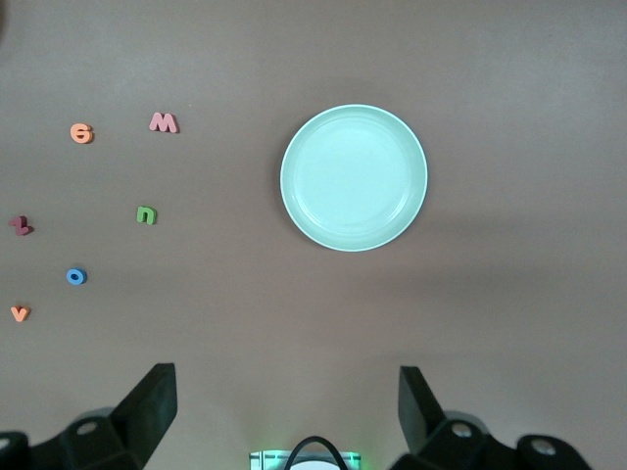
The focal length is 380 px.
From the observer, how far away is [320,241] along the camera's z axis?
1.754ft

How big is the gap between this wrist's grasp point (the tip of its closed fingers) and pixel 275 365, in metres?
0.474

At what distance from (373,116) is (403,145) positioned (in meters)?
0.056

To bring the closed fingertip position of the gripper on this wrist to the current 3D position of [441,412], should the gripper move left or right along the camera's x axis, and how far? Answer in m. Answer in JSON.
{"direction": "right", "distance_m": 0.049}

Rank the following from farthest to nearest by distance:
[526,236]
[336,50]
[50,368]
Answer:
[50,368], [526,236], [336,50]

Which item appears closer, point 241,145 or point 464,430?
point 464,430

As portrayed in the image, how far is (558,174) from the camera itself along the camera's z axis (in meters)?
0.531

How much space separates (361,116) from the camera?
49.8 centimetres

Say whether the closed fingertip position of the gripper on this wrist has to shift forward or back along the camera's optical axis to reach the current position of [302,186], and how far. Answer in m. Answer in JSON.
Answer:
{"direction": "forward", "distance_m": 0.366}

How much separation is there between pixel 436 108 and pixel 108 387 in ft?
2.196

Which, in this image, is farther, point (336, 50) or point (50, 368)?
point (50, 368)

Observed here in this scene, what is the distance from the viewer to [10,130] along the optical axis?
514 mm

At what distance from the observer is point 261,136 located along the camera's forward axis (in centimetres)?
51.8

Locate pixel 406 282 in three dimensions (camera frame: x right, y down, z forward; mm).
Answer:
(136, 69, 573)

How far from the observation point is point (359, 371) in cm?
61.3

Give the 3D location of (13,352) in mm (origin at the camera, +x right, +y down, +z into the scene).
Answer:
(-488, 188, 606)

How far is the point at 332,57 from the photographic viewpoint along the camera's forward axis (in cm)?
49.1

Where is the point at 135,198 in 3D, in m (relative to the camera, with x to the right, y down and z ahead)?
(-0.258, -0.055, 0.540)

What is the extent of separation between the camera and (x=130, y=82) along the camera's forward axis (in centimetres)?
49.8

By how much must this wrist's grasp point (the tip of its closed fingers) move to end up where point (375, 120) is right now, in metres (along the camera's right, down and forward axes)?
(0.090, -0.213, 0.337)

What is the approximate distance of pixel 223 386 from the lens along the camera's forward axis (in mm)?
621

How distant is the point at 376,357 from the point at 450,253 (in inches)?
7.99

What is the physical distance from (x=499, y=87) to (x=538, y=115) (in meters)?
0.068

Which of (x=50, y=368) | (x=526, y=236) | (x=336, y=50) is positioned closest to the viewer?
(x=336, y=50)

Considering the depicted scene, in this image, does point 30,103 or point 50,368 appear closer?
point 30,103

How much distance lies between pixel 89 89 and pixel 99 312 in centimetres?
32.9

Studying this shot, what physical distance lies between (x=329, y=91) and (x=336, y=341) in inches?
14.62
